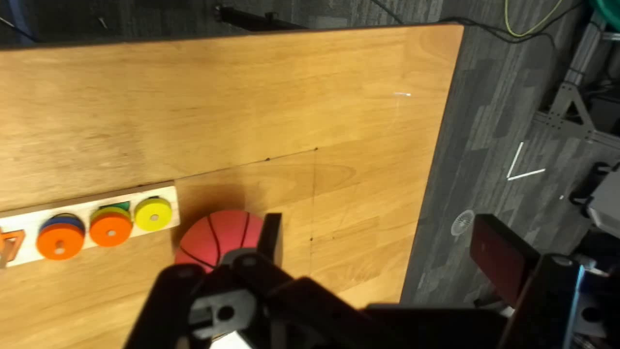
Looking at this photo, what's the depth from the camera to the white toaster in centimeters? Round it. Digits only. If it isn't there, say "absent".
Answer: absent
